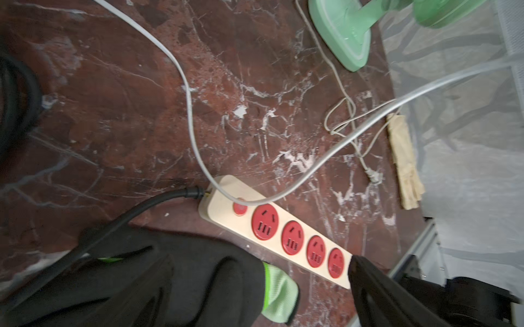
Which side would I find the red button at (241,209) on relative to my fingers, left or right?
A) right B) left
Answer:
B
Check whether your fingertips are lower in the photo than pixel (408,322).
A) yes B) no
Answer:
B
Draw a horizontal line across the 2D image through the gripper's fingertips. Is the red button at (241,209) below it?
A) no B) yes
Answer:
A
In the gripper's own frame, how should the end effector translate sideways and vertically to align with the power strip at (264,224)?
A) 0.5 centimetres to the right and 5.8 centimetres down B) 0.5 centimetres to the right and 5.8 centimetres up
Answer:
A
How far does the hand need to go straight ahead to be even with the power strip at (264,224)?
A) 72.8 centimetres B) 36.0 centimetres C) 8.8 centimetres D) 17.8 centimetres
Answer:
C
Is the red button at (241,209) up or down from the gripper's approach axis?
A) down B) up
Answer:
A
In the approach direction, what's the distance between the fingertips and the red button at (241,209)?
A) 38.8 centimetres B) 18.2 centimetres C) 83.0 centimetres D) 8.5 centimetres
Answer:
D
